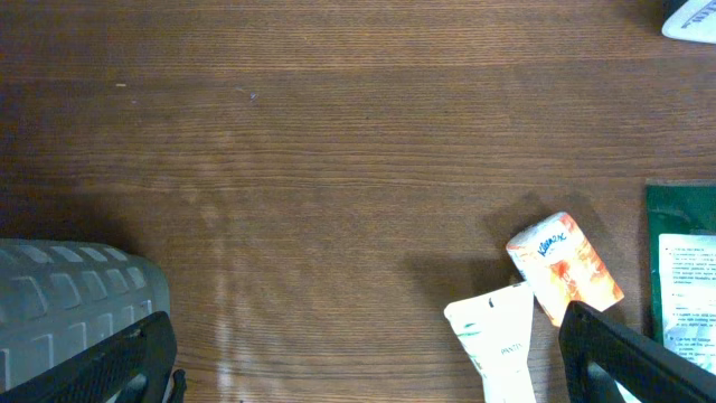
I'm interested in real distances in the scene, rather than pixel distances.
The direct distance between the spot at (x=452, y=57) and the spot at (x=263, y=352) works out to 304 millimetres.
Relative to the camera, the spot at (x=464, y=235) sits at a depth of 307 millimetres.
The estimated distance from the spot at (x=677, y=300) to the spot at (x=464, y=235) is 168 millimetres.
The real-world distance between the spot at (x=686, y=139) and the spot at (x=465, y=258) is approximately 206 millimetres.
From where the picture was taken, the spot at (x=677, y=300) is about 279 millimetres away.
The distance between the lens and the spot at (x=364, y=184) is 315 millimetres.
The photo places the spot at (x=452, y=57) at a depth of 315 millimetres.
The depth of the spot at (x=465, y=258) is 305 millimetres.
